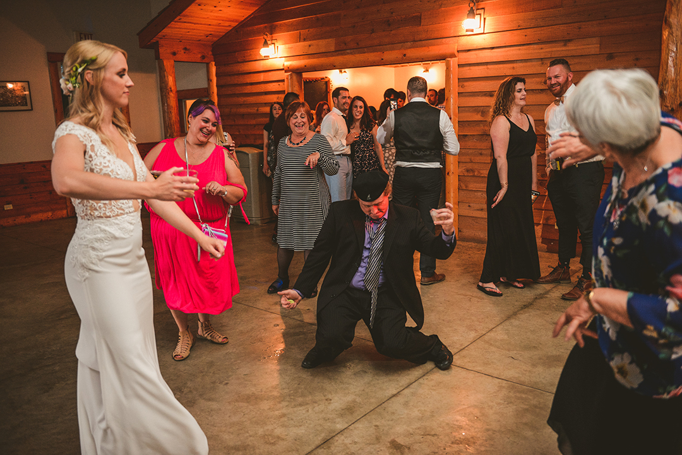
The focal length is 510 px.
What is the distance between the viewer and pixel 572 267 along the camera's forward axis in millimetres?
5020

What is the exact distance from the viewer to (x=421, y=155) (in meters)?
4.41

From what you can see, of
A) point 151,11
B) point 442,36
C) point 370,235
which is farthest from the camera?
point 151,11

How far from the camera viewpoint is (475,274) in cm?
487

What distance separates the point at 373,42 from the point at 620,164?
19.2ft

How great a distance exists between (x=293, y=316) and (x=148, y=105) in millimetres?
7735

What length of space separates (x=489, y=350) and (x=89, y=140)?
2.61 m

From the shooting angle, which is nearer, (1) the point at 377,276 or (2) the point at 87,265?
(2) the point at 87,265

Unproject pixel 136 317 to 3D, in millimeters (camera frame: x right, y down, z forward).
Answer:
(-782, 346, 1939)

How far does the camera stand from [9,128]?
26.6ft

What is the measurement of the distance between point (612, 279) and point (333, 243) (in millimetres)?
1846

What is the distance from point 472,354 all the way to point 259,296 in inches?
79.5

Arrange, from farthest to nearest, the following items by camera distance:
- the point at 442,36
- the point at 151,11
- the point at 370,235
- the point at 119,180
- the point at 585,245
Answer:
the point at 151,11 → the point at 442,36 → the point at 585,245 → the point at 370,235 → the point at 119,180

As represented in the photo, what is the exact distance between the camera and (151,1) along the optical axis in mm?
9922

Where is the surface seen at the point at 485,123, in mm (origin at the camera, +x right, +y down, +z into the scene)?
(1690, -1215, 5906)

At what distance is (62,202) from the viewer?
8.82 meters

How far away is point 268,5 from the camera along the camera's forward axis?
792cm

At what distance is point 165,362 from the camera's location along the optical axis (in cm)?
328

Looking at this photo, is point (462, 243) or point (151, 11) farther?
point (151, 11)

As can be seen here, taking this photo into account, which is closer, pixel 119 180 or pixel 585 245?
pixel 119 180

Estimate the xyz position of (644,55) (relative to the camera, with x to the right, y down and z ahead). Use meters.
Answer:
(2.84, -1.61, 4.74)

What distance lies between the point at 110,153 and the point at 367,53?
5.42 meters

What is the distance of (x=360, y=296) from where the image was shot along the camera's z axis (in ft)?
9.82
